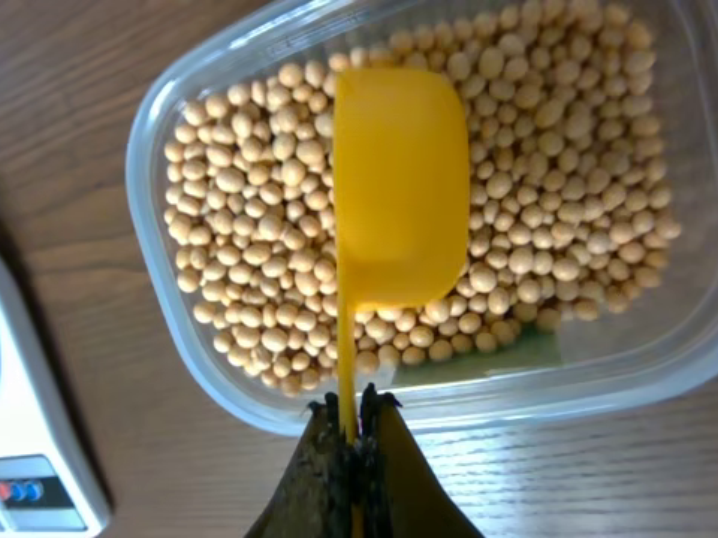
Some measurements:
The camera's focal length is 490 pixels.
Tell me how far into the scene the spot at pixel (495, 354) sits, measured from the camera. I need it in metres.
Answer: ~0.14m
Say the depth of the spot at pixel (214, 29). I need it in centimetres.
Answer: ~20cm
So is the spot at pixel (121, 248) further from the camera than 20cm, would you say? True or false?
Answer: True
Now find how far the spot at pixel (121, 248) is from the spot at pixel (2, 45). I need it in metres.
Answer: ~0.12m
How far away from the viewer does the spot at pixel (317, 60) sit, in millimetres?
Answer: ~134mm
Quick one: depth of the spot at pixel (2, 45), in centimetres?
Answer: ~23cm
